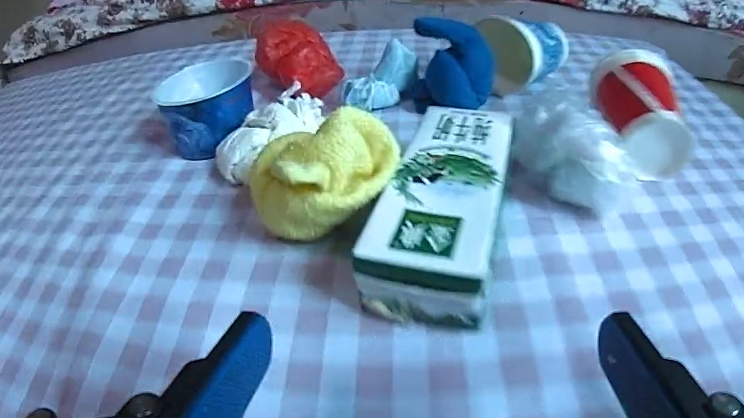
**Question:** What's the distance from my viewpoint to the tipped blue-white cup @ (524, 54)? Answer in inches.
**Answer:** 12 inches

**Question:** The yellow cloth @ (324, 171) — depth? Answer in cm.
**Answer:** 18 centimeters

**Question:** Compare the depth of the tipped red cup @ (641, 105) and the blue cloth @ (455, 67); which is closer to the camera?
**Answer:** The tipped red cup

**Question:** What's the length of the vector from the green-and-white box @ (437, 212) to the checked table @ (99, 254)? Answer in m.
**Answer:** 0.21 meters

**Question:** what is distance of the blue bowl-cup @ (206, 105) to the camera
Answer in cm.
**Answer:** 25 centimeters

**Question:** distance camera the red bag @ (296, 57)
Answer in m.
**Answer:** 0.32 meters

